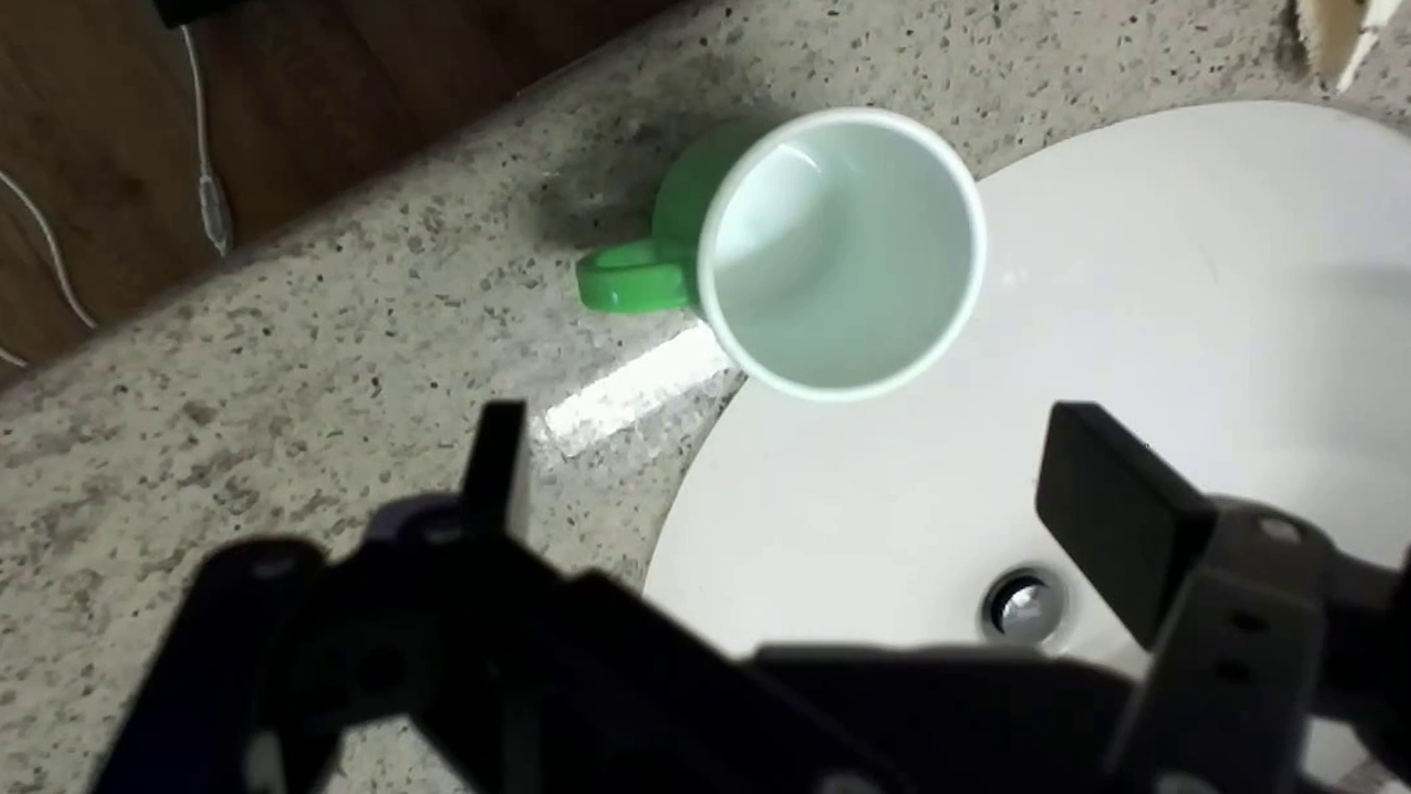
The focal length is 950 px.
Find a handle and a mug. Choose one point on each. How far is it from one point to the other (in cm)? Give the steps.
Handle: at (632, 282), depth ≈ 25.5 cm
Mug: at (817, 243), depth ≈ 33.4 cm
Gap in the image plane ≈ 7.0 cm
Depth gap = 33.4 − 25.5 = 7.9 cm
Total distance = √(gap in the image plane² + depth gap²) = √(7.0² + 7.9²) = 10.6 cm
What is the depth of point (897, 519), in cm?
44.5
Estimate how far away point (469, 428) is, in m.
0.324
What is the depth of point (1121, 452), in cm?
13.6
